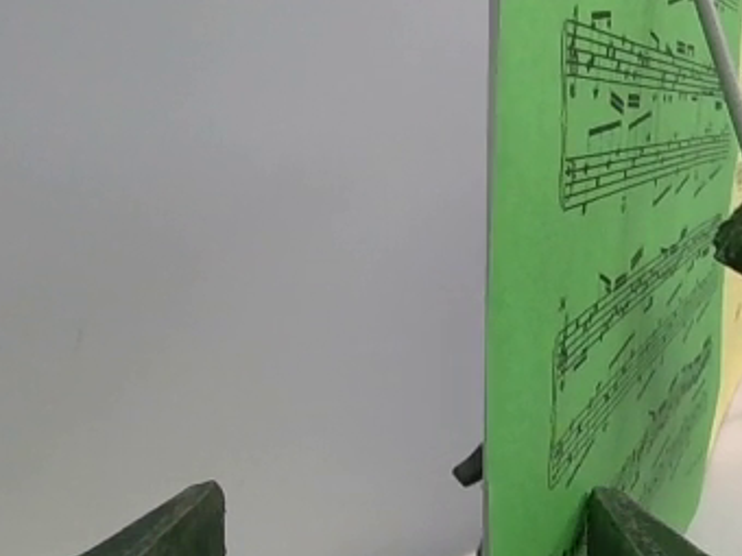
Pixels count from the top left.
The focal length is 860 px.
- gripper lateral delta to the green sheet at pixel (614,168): 0.036m to the right
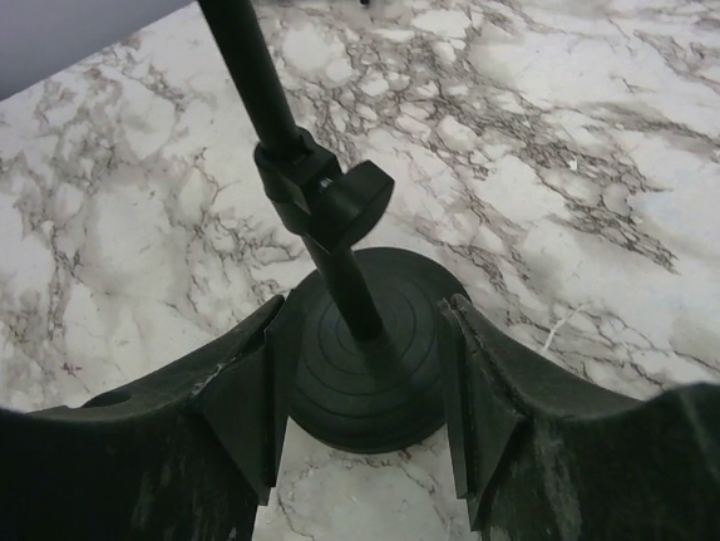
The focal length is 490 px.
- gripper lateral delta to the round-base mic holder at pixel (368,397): 0.005m to the left
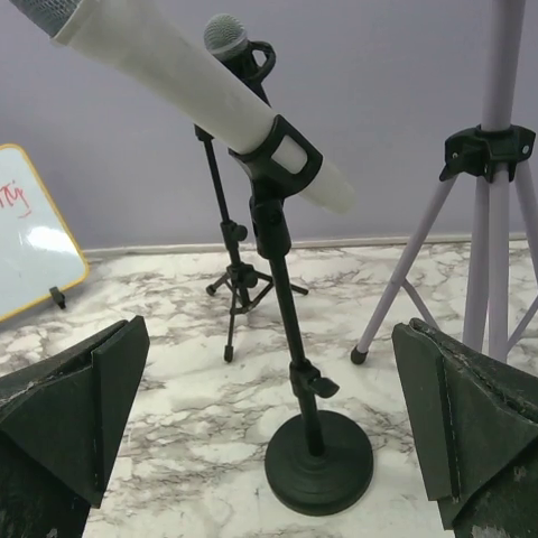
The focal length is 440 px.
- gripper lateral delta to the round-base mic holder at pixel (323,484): 0.040m to the right
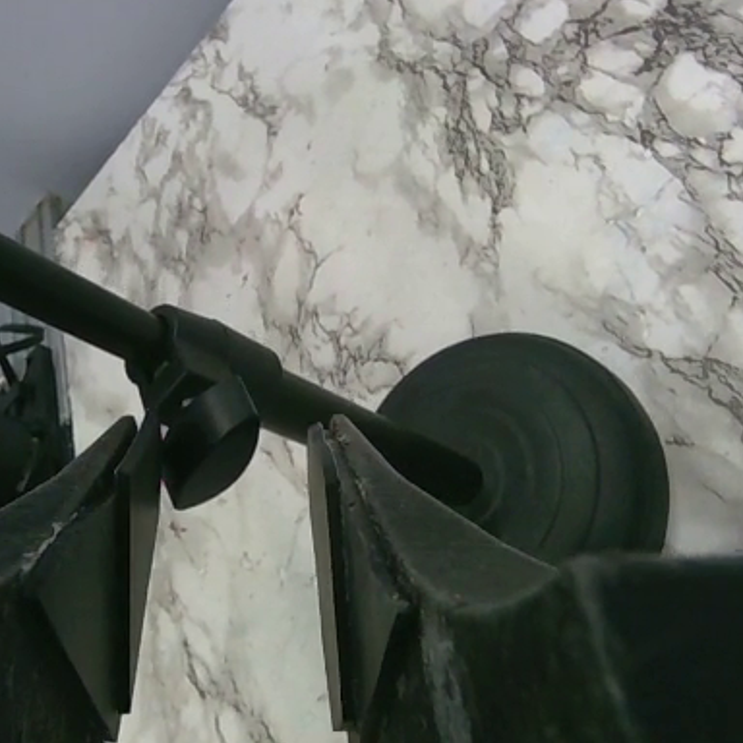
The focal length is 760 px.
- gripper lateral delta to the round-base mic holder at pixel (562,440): 0.095m to the right
